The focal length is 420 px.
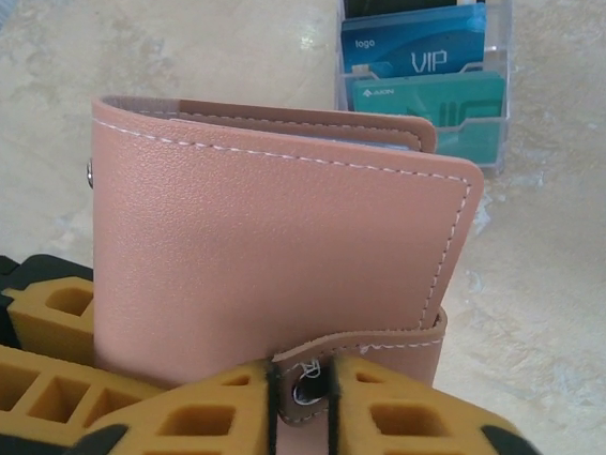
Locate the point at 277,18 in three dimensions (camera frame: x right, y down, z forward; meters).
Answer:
(-0.022, -0.179, 0.359)

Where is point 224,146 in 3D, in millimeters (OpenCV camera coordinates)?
(-14, -14, 75)

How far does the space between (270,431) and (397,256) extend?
0.041 meters

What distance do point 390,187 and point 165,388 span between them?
69 mm

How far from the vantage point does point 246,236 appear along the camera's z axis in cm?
8.1

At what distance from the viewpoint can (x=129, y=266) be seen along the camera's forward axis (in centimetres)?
8.6

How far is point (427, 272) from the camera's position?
8.4 cm

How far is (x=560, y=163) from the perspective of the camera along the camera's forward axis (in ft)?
0.876

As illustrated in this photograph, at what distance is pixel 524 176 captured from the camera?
27.1 centimetres

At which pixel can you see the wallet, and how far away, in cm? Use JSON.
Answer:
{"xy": [273, 248], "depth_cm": 8.2}

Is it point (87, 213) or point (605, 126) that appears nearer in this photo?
point (605, 126)

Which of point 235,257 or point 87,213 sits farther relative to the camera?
point 87,213

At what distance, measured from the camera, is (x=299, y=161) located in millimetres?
75

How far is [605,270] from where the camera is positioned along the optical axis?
24.7 centimetres

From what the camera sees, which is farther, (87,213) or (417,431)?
(87,213)

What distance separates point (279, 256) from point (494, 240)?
0.225 metres

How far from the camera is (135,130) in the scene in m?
0.075

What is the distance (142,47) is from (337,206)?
0.394 m
